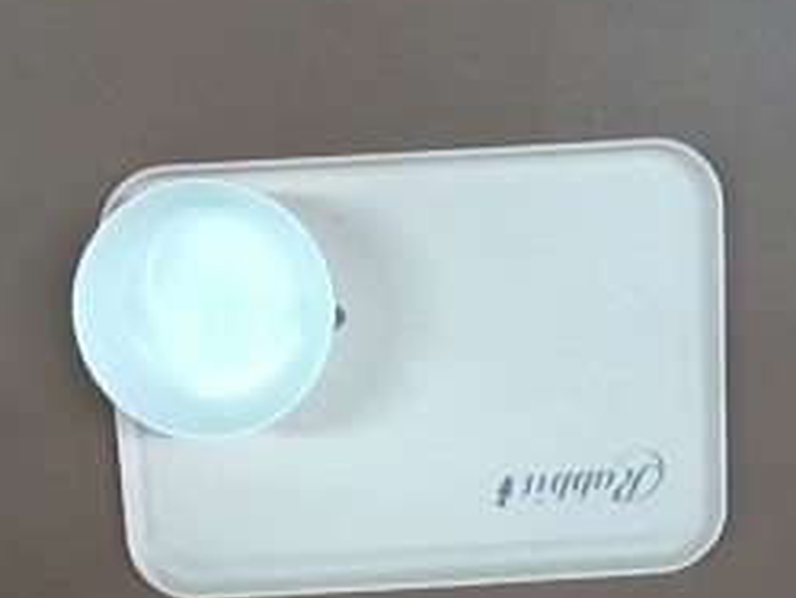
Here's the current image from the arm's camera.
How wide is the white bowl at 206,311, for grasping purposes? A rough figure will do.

Just about 12 centimeters.

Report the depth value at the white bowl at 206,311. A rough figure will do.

I'd estimate 60 centimeters.

